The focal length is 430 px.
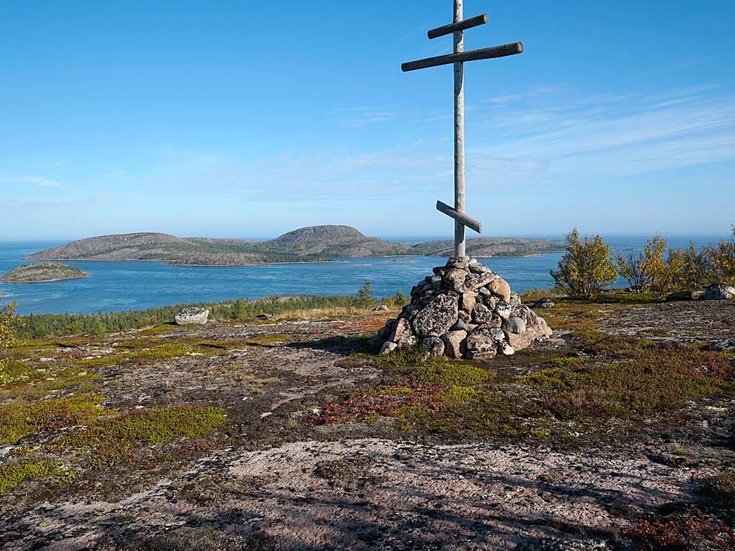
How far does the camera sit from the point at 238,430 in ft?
43.1

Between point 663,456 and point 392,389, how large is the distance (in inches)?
344

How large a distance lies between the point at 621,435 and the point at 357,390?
8770 mm

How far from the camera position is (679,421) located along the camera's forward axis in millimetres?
11618

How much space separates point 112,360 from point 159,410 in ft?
41.6

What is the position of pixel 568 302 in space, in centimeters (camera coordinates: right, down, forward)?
(1989, 270, 4257)

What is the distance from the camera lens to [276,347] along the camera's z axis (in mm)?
26369

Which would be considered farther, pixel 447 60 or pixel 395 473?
pixel 447 60

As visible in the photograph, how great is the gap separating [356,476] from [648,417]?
27.8ft

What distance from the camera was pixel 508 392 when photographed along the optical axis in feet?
49.9

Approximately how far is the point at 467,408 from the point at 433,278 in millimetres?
10784

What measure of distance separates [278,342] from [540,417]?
19.2 m

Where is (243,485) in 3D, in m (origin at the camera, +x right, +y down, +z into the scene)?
(-2.70, 4.58, 9.55)

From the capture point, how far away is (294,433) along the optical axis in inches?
495

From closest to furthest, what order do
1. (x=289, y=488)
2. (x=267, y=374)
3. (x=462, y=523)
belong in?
(x=462, y=523) → (x=289, y=488) → (x=267, y=374)

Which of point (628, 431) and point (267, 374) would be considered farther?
point (267, 374)

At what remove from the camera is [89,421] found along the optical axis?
14.2 meters

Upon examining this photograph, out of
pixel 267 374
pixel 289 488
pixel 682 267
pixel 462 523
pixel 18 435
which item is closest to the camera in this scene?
pixel 462 523

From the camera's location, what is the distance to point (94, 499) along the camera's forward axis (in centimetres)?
933

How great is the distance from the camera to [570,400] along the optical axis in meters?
13.5

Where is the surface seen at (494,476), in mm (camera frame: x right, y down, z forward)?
(2653, 4223, 9086)

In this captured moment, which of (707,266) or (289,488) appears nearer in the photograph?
(289,488)

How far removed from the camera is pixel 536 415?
1275 centimetres
